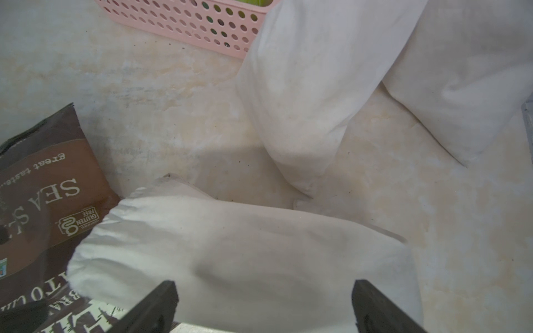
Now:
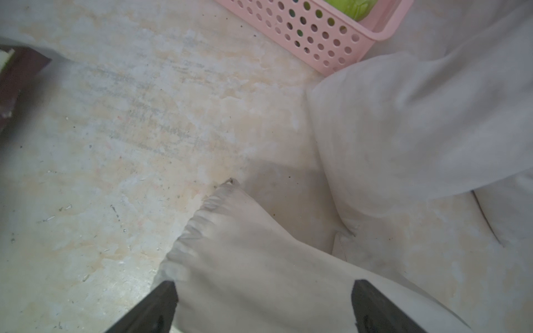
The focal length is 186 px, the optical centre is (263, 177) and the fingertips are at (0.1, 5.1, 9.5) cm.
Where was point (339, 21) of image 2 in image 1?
[234, 8]
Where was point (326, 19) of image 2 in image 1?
[225, 10]
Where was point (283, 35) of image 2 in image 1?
[203, 38]
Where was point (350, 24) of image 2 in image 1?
[243, 6]
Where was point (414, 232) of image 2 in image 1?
[372, 179]
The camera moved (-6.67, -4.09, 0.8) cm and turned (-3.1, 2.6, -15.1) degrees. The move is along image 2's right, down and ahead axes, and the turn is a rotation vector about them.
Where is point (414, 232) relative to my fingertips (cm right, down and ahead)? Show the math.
In image 1: (372, 179)
Lens distortion: small
Corrected for the turn = (372, 179) rotated by (3.1, -2.6, 15.1) degrees = (358, 196)
Disparity in x = 358 - 414 = -56 px
Pixels from centre = 358 - 263 = 95 px
Depth = (focal length · move right - pixels from centre · move ahead) / disparity = (186 · (-6.67) - 95 · 0.8) / (-56) = (-1240.62 - 76) / (-56) = -1316.62 / (-56) = 23.5 cm
Right of the camera ≈ 19.0 cm
Down from the camera ≈ 6.4 cm
From the fingertips = (right, down, depth) - fingertips = (19.0, 6.4, 23.5) - (0.1, 5.1, 9.5) = (18.9, 1.3, 14.0) cm
Between the fingers? no
